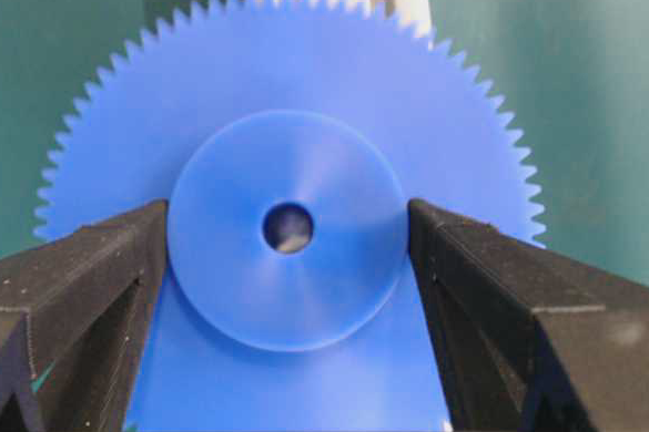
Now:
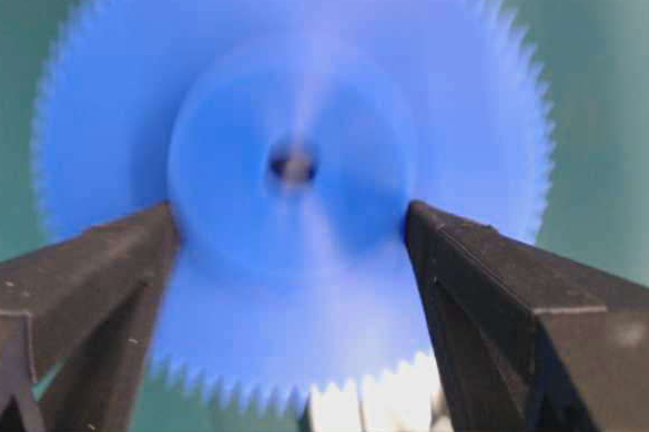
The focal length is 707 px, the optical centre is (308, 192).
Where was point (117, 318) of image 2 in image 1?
on the gripper
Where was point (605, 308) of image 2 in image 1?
on the gripper
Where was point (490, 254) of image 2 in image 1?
on the gripper
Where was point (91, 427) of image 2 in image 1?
on the gripper
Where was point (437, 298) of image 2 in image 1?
on the gripper
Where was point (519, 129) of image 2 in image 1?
moved
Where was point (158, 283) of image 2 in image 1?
moved
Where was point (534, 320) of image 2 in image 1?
on the gripper
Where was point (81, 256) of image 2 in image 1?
on the gripper
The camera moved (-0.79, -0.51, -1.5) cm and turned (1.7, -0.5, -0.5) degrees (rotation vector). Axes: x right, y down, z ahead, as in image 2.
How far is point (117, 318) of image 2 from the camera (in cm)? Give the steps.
Same point in image 1: it moves with the camera, so can't triangulate
Estimated depth ≈ 13.8 cm
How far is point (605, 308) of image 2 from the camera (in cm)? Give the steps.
Same point in image 1: it moves with the camera, so can't triangulate
Estimated depth ≈ 9.6 cm
